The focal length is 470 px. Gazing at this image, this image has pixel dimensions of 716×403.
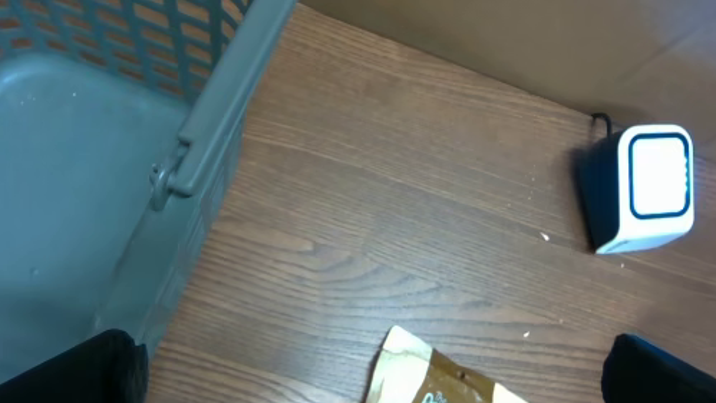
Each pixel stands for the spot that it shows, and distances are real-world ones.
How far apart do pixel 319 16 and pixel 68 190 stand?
0.314 metres

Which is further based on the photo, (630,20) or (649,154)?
(649,154)

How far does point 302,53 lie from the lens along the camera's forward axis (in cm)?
51.0

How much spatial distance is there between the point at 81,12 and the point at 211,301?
25.7 centimetres

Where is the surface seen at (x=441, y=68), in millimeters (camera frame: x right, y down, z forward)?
(97, -155, 538)

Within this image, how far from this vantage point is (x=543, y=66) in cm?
51.4

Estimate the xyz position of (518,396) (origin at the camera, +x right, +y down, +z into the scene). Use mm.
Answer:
(154, 187, 446)

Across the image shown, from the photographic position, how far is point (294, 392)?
1.350ft

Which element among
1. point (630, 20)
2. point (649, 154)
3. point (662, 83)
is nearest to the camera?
point (630, 20)

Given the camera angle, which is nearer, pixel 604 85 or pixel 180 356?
pixel 180 356

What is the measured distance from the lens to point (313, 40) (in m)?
0.518

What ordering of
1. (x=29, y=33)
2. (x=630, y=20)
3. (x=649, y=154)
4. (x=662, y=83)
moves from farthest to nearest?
1. (x=662, y=83)
2. (x=649, y=154)
3. (x=630, y=20)
4. (x=29, y=33)

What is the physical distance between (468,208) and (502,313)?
0.112m

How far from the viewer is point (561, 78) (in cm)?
52.2

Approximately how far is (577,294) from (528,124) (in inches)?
7.79

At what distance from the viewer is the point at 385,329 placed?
441 millimetres

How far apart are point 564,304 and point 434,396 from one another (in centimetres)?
17.5

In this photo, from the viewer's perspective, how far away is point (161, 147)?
431 millimetres

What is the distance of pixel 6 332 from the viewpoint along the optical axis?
37.1 cm

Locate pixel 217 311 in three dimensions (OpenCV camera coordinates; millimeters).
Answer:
(-125, 98, 418)

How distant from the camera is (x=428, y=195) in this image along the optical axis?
0.489 metres

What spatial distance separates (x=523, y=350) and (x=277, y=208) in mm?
279

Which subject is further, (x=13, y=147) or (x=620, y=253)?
(x=620, y=253)
